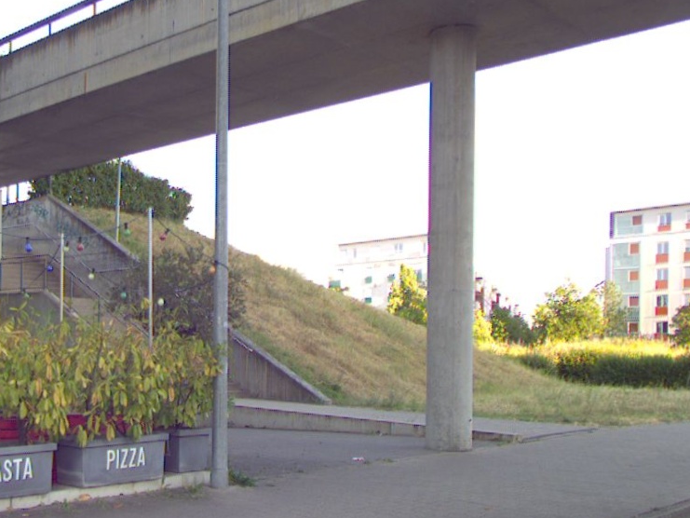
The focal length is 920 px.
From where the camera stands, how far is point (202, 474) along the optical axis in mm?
8916

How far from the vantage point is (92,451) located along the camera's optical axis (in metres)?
7.75

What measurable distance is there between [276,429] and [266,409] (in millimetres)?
1256

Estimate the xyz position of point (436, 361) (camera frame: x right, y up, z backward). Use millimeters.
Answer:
(1181, -1339, -13037)

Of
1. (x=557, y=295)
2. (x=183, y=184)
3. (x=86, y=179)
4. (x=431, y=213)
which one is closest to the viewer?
(x=431, y=213)

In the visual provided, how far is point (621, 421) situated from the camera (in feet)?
57.3

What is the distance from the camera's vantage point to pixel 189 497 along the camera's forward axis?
799 cm

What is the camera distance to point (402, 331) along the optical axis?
30856 millimetres

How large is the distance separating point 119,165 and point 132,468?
2200 centimetres

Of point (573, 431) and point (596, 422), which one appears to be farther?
point (596, 422)

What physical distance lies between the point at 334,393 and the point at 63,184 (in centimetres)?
1157

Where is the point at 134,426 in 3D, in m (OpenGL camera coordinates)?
(-1.86, -1.43, -8.06)

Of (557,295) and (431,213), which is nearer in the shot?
(431,213)

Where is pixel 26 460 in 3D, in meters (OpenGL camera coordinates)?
(-2.56, -1.57, -7.13)

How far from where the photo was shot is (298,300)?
28512 millimetres

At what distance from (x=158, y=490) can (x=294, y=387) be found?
12.5 metres

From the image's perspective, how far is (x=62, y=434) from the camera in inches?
307

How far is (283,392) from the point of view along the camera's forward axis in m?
20.8

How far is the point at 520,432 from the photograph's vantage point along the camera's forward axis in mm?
14207

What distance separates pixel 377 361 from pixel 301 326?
2296 mm

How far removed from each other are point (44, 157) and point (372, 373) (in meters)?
9.48

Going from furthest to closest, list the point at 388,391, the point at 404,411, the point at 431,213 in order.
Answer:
the point at 388,391
the point at 404,411
the point at 431,213

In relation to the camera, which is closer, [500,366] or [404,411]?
[404,411]
